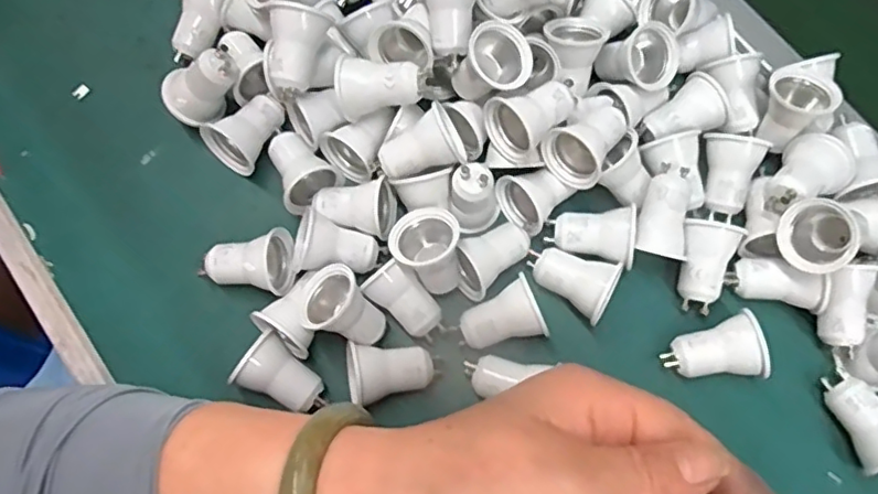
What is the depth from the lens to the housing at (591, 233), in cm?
32.6
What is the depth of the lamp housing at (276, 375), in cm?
31.3
